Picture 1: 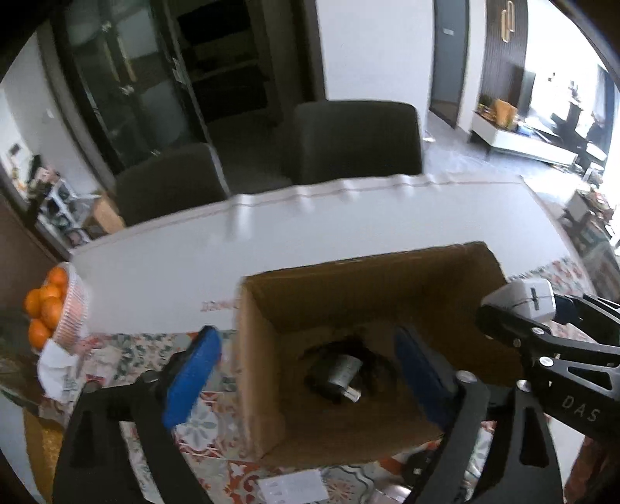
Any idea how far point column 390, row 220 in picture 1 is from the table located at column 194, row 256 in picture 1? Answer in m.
approx. 0.373 m
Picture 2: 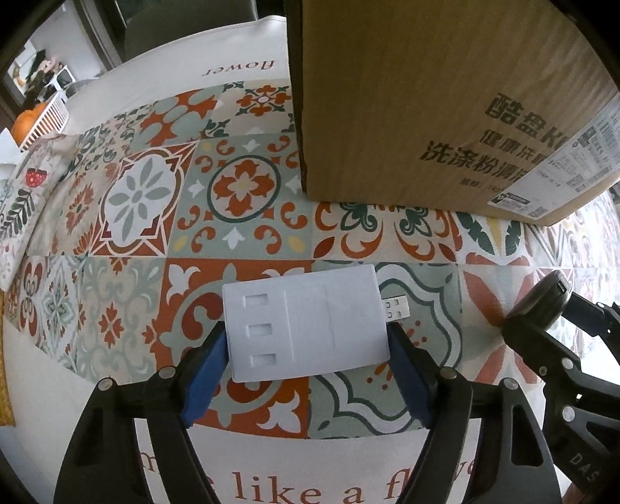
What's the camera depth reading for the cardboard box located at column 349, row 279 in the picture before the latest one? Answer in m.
approx. 0.208 m
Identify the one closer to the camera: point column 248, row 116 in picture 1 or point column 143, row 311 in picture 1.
point column 143, row 311 in picture 1
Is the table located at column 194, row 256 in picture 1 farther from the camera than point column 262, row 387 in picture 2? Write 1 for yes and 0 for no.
1
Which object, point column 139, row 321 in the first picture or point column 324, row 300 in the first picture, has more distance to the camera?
point column 139, row 321 in the first picture
